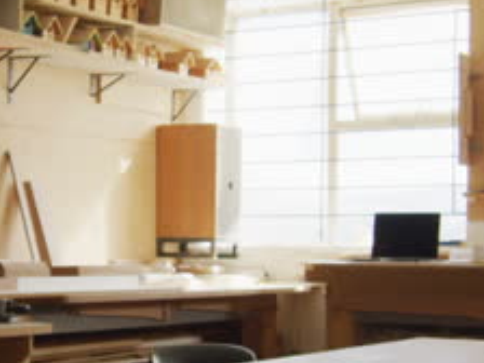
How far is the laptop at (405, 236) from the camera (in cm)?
609.4
